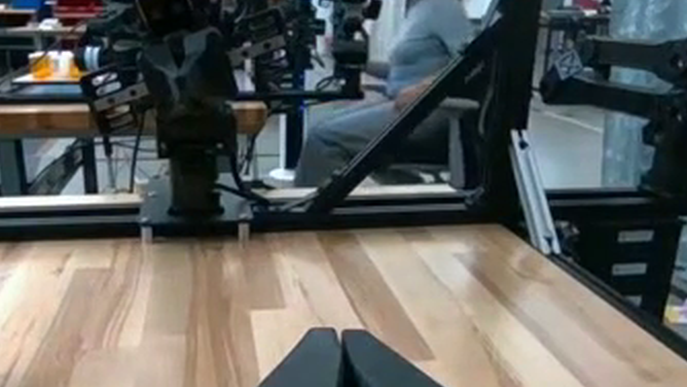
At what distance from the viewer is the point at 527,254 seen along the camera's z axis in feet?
2.337

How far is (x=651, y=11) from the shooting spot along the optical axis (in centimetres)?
282.9

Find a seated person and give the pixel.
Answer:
[418, 38]

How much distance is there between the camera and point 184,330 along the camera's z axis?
1.716 ft

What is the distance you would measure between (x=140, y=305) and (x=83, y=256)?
0.475 ft

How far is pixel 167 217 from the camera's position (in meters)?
0.725

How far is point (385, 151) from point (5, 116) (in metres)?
1.232

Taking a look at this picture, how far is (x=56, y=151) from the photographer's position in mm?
2277

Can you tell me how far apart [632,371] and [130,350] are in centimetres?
37.0

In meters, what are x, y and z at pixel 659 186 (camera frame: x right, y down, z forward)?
(0.391, -0.007, 0.866)

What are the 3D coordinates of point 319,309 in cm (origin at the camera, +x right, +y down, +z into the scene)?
(-2.2, 10.1, 56.8)

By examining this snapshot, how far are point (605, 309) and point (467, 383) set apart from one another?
190mm

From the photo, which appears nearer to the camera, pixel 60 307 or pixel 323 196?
pixel 60 307

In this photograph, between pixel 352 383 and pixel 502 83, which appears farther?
pixel 502 83

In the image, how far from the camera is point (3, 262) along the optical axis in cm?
64.2

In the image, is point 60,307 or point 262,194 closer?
point 60,307

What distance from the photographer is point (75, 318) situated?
1.758 ft

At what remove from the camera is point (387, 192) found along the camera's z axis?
844 mm
